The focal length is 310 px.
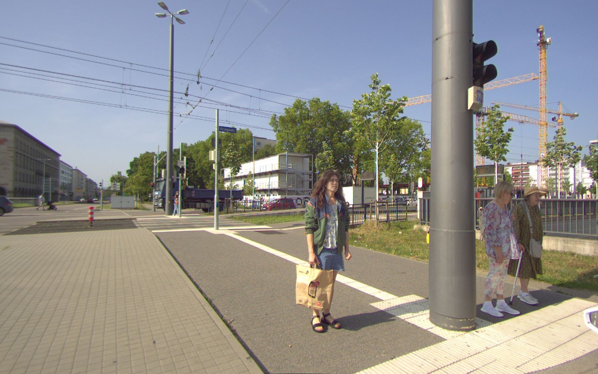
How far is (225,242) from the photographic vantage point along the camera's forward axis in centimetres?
870

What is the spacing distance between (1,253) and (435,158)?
329 inches

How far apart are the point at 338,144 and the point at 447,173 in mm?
59403

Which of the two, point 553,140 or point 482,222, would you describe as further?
point 553,140

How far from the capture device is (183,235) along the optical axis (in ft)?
32.0

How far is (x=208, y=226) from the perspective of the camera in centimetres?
1347

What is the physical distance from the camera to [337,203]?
3.40m

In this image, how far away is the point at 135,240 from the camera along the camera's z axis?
797 cm

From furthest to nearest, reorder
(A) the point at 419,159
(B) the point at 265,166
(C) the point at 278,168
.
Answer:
(A) the point at 419,159 > (B) the point at 265,166 > (C) the point at 278,168

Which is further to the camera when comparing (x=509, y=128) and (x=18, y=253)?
(x=509, y=128)

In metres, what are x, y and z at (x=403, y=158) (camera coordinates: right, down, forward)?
(20.33, -5.81, 60.72)

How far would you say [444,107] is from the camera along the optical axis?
342cm

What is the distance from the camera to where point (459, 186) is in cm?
338

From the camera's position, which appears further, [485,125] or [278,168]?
[278,168]

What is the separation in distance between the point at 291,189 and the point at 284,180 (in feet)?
7.37

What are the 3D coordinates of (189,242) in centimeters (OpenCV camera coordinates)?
(-311, 140, 852)

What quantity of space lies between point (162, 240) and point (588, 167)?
37.1m

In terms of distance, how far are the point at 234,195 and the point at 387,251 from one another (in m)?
26.4

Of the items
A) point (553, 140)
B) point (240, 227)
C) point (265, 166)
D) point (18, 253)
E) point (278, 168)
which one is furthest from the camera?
point (265, 166)

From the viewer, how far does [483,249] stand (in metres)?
3.87

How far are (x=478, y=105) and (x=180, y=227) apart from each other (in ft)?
39.9

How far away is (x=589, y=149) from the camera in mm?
29199

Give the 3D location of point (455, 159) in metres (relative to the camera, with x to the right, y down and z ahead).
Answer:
(1.70, -0.31, 3.37)
